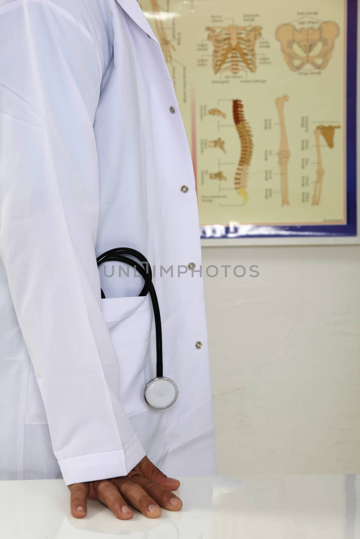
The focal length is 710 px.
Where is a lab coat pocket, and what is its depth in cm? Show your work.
Location: (129, 346)
Edge pixels: (125, 297), (135, 414)
Size in the image = sqrt((135 - 125)^2 + (414 - 297)^2) = 117 px
Actual size: about 16.9 cm
Distance from the camera = focal length * actual size / size in the image = 710 * 16.9 / 117 = 102.6 cm
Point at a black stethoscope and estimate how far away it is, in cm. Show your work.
Location: (159, 384)
Edge pixels: (127, 247), (167, 407)
Size in the image = sqrt((167 - 127)^2 + (407 - 247)^2) = 165 px
Actual size: about 24.3 cm
Distance from the camera = focal length * actual size / size in the image = 710 * 24.3 / 165 = 104.6 cm
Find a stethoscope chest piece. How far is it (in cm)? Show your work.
Location: (160, 393)
Edge pixels: (145, 401), (176, 384)
Size in the image = sqrt((176 - 145)^2 + (401 - 384)^2) = 35 px
Actual size: about 5.1 cm
Distance from the camera = focal length * actual size / size in the image = 710 * 5.1 / 35 = 103.5 cm
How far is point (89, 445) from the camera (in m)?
0.873
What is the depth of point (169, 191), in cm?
118.2
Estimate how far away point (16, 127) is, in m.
0.894
